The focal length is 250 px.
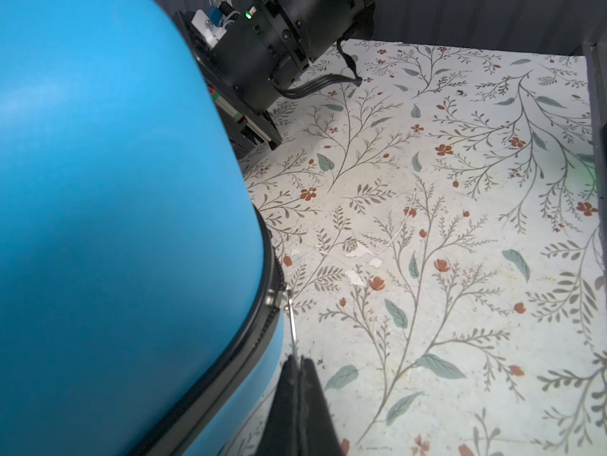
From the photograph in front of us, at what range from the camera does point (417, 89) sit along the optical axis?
1.214ft

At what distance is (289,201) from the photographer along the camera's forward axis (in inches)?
10.89

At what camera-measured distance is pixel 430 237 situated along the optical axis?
0.769 ft

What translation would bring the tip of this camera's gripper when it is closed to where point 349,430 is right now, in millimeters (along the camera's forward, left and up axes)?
(68, -32, -69)

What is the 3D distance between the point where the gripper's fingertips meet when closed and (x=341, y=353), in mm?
105

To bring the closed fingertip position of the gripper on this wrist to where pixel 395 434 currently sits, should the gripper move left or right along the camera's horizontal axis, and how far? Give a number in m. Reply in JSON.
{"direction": "right", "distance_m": 0.060}

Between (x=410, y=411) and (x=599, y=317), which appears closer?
(x=410, y=411)

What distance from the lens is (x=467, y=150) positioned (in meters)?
0.29

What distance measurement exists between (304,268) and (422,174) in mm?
162

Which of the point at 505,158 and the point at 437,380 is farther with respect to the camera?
the point at 505,158

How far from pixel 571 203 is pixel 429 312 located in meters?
0.17

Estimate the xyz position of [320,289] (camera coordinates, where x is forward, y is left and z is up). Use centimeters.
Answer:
(21.7, -1.4, -4.9)

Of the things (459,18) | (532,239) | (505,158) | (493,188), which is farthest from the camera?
(459,18)

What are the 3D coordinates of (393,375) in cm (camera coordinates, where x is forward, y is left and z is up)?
(17.7, -6.2, -9.5)

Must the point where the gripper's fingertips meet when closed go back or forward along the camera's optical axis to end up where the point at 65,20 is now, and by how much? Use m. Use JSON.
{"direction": "back", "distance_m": 0.049}

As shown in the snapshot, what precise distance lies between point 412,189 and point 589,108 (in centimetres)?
24.9

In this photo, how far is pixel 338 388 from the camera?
0.576 feet

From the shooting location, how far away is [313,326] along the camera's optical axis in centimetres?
20.0

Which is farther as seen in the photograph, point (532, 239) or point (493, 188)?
point (493, 188)

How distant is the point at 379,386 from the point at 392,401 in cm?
1.1

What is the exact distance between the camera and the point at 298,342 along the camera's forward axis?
195 millimetres

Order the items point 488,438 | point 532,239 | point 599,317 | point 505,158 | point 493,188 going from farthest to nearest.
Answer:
point 505,158
point 493,188
point 532,239
point 599,317
point 488,438

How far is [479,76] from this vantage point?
373 millimetres

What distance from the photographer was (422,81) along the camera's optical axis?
1.254 feet

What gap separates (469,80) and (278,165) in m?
0.30

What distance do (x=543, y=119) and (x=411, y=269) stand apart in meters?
0.26

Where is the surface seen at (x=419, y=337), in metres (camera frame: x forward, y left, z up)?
(0.189, -0.085, -0.075)
